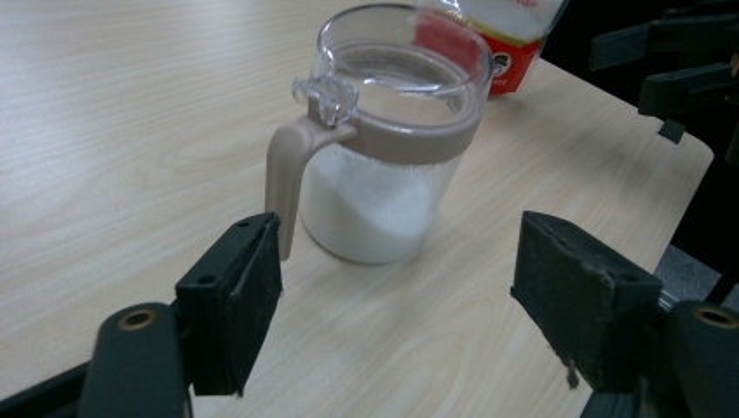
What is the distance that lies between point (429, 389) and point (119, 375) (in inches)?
5.80

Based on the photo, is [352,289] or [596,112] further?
[596,112]

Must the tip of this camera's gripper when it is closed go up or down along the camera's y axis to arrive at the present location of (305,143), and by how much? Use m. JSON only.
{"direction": "up", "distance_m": 0.031}

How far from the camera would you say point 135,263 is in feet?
0.618

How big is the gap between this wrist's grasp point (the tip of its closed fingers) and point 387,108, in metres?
0.063

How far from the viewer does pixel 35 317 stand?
0.163 metres

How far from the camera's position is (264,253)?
0.087 metres

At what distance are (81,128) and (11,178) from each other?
0.053 meters

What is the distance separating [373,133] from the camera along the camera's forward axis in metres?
0.143

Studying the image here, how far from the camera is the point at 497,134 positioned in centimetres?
33.5

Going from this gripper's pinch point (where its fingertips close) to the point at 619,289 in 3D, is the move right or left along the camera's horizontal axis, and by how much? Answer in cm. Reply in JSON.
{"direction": "right", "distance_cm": 3.4}

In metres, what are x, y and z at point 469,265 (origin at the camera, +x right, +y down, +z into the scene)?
(0.060, 0.034, 0.228)

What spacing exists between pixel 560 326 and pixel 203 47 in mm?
372

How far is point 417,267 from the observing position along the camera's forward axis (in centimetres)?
22.0

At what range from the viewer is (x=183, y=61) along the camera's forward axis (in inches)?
12.77

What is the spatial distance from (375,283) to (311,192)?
0.199ft

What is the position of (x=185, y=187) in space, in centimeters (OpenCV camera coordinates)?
(-11.1, -1.3, 22.8)

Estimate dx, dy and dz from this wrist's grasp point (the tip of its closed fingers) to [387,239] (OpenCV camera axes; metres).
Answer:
(0.000, 0.008, 0.087)

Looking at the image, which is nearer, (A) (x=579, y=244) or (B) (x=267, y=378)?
(A) (x=579, y=244)

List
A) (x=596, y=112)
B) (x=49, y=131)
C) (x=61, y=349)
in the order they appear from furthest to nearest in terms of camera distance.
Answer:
(x=596, y=112), (x=49, y=131), (x=61, y=349)

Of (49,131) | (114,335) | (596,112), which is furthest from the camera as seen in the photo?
(596,112)

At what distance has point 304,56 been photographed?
0.371m

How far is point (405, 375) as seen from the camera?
176 millimetres

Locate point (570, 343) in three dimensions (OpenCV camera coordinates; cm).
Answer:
(4.2, 2.8, 7.8)

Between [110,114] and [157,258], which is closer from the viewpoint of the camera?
[157,258]

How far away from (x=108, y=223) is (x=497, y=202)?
0.243 m

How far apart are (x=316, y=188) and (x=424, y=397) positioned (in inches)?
4.32
